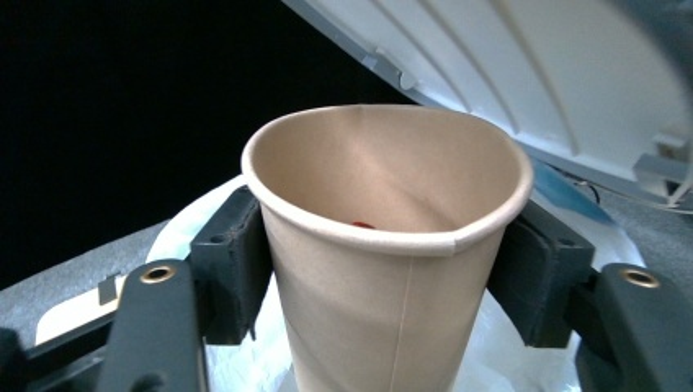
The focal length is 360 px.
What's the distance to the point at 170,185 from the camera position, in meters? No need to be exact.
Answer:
1.02 m.
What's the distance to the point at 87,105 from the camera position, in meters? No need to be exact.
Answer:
0.81 m.
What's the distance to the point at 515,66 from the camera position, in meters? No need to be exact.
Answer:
0.12 m.
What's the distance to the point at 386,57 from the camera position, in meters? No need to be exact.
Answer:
0.21 m.
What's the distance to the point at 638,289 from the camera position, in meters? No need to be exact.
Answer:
0.06 m.
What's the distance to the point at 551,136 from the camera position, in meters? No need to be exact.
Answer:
0.16 m.
